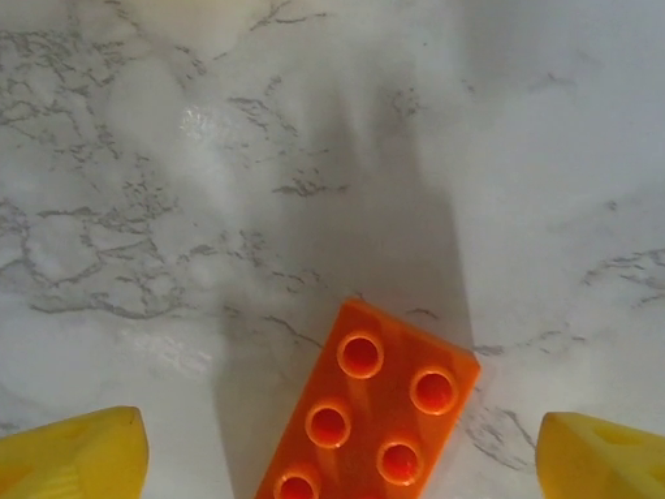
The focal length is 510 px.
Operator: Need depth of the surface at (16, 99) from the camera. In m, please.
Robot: 0.128 metres
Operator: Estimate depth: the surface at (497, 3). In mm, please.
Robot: 110 millimetres
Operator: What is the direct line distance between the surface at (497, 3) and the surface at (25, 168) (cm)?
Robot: 12.0 centimetres
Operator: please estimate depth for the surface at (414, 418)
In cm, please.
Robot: 10.3 centimetres
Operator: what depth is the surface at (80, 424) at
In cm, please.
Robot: 8.4 centimetres
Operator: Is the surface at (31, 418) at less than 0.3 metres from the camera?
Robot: yes
